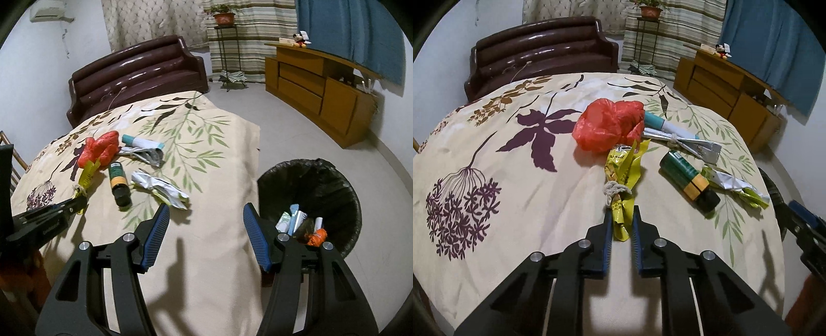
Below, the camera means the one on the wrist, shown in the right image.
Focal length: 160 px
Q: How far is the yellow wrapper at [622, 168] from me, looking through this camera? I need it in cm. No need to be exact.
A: 13 centimeters
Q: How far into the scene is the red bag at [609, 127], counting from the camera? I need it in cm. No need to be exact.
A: 14 centimeters
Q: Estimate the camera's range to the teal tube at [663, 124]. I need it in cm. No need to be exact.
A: 19 centimeters
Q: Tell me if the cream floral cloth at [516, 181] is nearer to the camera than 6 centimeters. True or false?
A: False
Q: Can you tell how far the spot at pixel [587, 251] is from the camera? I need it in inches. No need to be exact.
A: 3 inches
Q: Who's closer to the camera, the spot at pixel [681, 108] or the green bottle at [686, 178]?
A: The green bottle at [686, 178]
